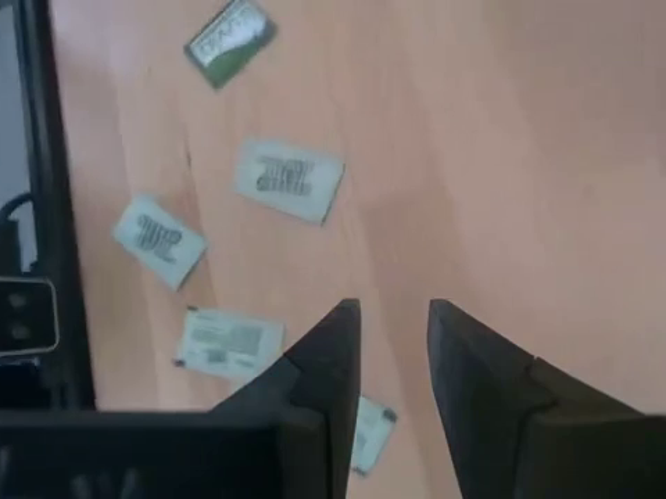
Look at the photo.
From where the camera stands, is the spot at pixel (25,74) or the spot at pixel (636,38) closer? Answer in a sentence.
Between the spot at pixel (25,74) and the spot at pixel (636,38), the lens is nearest to the spot at pixel (636,38).
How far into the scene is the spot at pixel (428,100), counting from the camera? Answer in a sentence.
The spot at pixel (428,100) appears at a camera distance of 23.2 cm.
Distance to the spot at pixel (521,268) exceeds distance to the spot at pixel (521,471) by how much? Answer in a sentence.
The distance from the camera to the spot at pixel (521,268) exceeds that to the spot at pixel (521,471) by 14.5 cm.
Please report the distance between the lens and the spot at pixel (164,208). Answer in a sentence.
The spot at pixel (164,208) appears at a camera distance of 27.8 cm.
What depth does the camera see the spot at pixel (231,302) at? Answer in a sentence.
The distance from the camera to the spot at pixel (231,302) is 25.5 cm.
